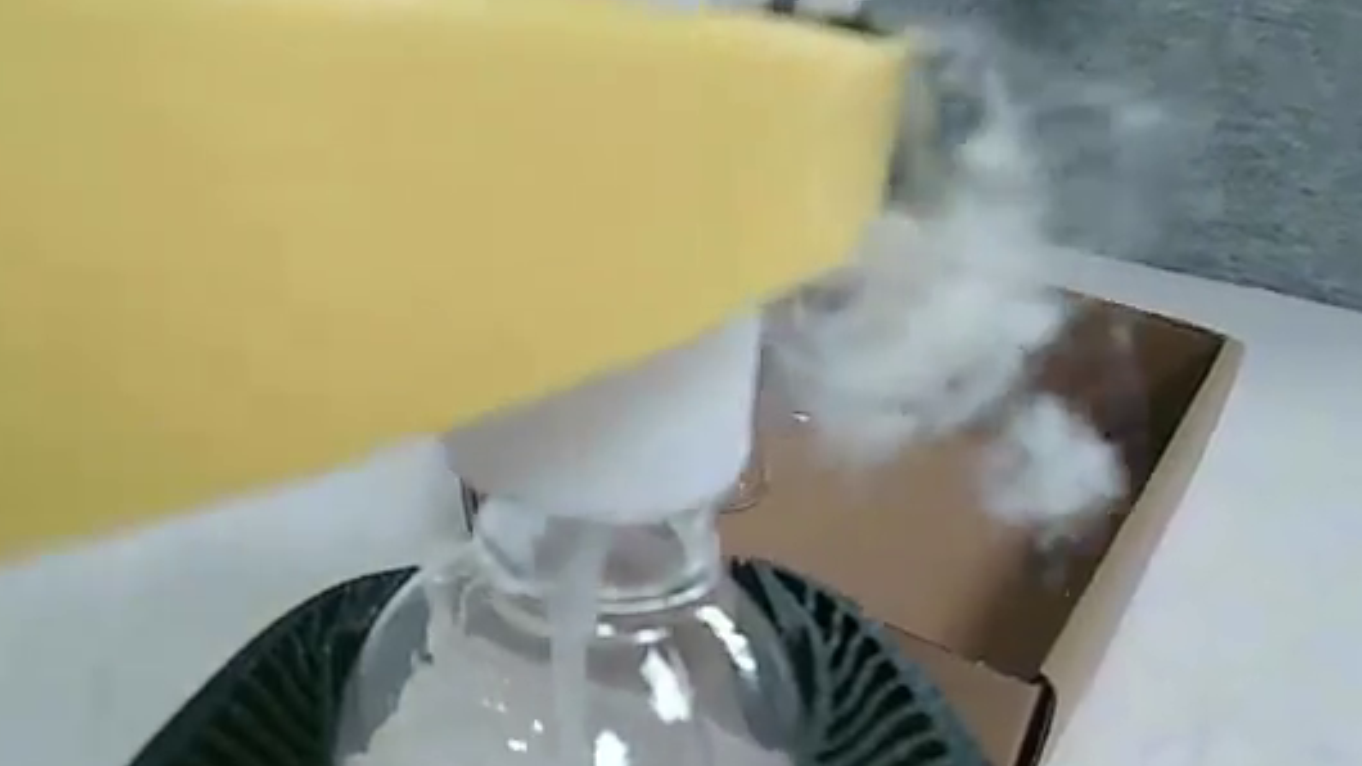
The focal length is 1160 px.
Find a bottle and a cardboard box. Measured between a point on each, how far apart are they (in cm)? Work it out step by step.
Bottle: pixel (566, 731), depth ≈ 10.9 cm
Cardboard box: pixel (1006, 615), depth ≈ 31.1 cm
Offset in the image plane ≈ 11.2 cm
Depth offset = 31.1 - 10.9 = 20.2 cm
Straight-line distance = sqrt(offset in the image plane^2 + depth offset^2) = sqrt(11.2^2 + 20.2^2) = 23.1 cm
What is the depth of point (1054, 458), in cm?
35.9
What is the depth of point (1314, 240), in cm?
40.8
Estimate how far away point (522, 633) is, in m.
0.108
